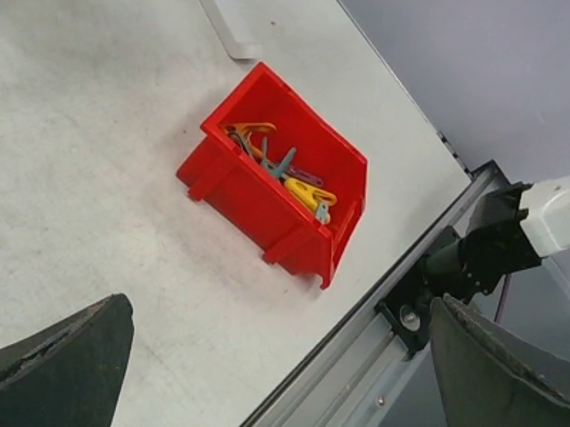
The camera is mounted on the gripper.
Point (77, 87) — depth? Report lengths in mm. Number only.
492

What's the z-distance of point (503, 156) from the camera? Report lengths in mm. Number only.
857

What's the additional depth of point (250, 257) compared with point (515, 396)? Report lengths in mm. Number only.
427

